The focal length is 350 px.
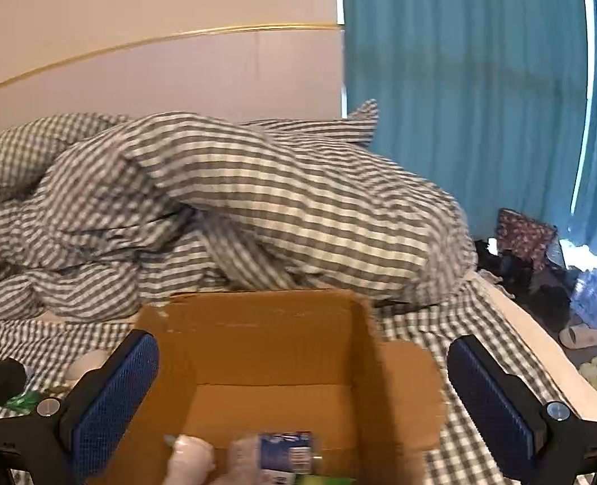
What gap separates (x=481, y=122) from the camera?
4.820ft

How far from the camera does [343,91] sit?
1296 millimetres

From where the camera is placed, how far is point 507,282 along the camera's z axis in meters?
1.527

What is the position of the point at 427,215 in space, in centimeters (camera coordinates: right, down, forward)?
(16.3, -3.3, 41.9)

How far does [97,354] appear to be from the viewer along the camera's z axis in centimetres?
46.2

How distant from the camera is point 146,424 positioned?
303mm

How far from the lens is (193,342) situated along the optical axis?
1.338 ft

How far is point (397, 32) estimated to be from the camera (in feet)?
4.064

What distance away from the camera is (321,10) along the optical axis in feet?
3.739

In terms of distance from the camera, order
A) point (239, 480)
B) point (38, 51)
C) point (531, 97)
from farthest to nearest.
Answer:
point (531, 97) > point (38, 51) > point (239, 480)

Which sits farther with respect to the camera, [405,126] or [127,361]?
[405,126]

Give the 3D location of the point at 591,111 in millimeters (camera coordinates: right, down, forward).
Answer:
(1749, -768, 1417)

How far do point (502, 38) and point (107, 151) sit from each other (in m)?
1.740

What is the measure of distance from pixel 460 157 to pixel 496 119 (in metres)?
0.287

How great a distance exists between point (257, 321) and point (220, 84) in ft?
3.691

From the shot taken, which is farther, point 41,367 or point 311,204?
point 41,367

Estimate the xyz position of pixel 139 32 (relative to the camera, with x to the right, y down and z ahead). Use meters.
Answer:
(-0.636, -0.825, 1.093)

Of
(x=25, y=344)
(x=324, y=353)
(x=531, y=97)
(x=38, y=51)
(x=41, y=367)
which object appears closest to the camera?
(x=324, y=353)

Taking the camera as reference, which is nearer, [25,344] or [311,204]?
[311,204]

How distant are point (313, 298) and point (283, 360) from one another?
3.90 inches

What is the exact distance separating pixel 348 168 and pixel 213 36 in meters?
1.038

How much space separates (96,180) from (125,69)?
3.238ft

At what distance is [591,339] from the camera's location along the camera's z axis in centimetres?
108.2
